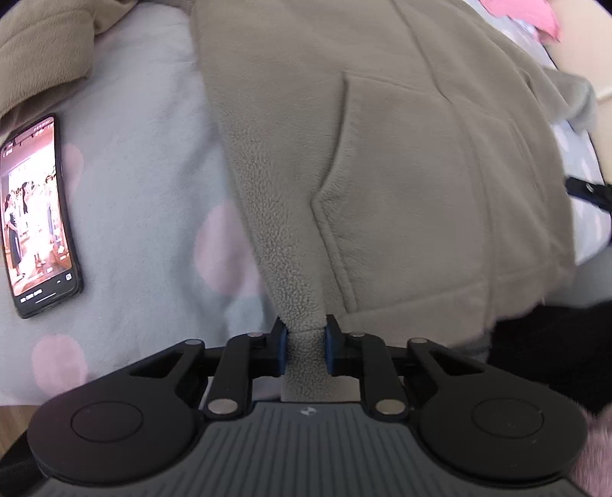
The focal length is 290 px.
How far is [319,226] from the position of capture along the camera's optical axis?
183mm

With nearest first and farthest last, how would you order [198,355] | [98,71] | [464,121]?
[198,355] < [98,71] < [464,121]

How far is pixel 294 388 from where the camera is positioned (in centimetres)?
13.0

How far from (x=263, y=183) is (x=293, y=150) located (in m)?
0.046

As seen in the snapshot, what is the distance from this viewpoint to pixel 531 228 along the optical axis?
265mm

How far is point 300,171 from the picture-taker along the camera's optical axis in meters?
0.183

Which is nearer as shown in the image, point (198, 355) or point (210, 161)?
point (198, 355)

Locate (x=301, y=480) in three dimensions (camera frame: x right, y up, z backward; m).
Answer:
(-0.001, -0.041, -0.040)

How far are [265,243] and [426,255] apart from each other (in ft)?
0.435

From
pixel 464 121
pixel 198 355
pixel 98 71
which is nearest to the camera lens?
pixel 198 355

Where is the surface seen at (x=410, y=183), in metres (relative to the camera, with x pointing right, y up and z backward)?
(0.082, 0.058, -0.215)

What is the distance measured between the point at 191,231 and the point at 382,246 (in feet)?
0.432

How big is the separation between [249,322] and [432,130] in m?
0.233

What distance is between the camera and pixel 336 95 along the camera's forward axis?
204 mm

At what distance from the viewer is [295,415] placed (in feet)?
0.189

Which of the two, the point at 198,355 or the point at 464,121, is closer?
the point at 198,355

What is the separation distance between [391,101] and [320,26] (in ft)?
0.354

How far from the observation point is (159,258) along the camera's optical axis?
169 mm

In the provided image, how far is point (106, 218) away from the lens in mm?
161

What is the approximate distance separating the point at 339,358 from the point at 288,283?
0.053 meters

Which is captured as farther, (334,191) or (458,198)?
(458,198)

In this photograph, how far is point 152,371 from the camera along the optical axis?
75mm

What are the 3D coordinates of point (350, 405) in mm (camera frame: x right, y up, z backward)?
(10, -36, -61)
